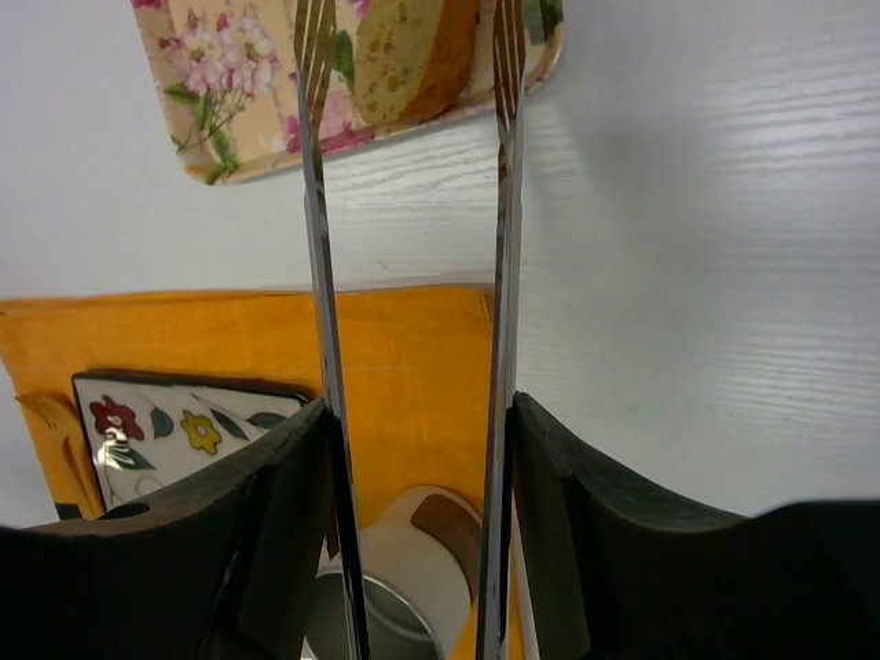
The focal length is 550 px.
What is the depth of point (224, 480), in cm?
8.7
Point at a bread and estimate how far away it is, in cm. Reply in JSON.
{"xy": [414, 54], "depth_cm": 19.8}
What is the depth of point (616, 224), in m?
0.228
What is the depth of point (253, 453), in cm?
10.1
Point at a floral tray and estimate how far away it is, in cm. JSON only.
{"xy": [222, 54], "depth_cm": 27.6}
